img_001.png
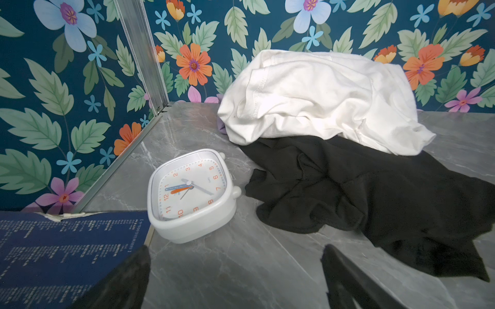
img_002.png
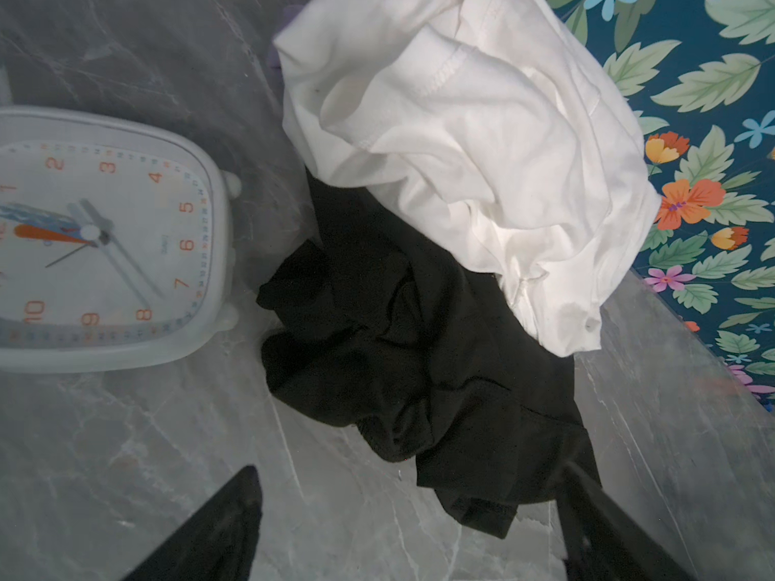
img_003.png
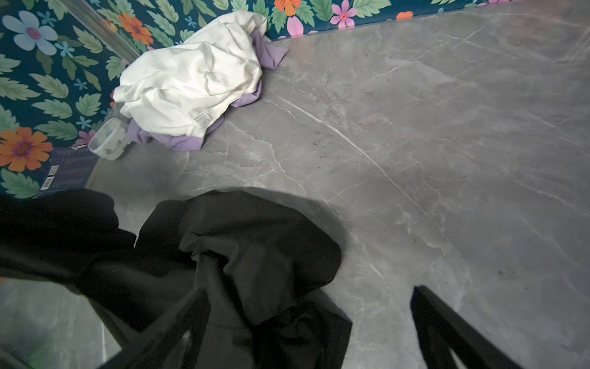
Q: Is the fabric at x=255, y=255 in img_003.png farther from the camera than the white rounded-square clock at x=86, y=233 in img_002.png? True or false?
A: True
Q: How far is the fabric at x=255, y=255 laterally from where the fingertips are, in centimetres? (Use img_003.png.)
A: Left by 5.0 cm
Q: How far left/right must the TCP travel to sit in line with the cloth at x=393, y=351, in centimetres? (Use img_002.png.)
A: Left by 1.1 cm
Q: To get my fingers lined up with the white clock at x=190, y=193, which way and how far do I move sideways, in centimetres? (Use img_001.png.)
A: Left by 5.1 cm
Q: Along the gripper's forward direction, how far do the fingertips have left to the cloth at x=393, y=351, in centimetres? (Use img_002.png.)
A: 10.4 cm
